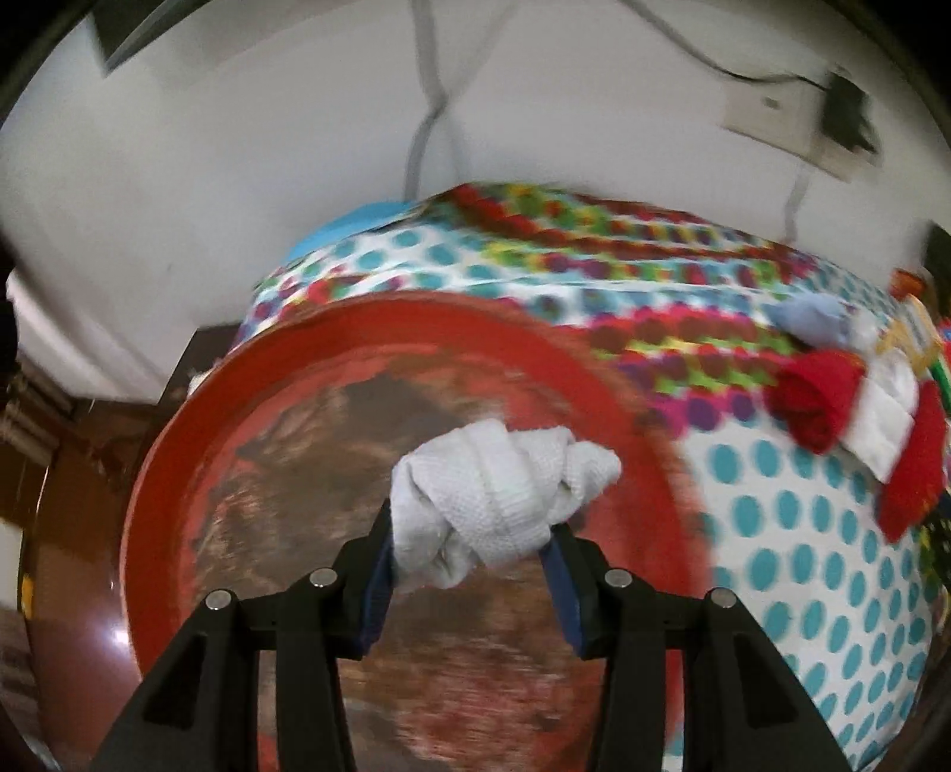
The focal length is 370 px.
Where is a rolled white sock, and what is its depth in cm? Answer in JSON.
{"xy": [500, 493], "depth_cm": 9.4}
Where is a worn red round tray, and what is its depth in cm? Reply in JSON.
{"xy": [197, 416], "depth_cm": 20.2}
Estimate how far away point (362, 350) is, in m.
0.238
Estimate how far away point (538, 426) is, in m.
0.197
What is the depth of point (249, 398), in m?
0.227
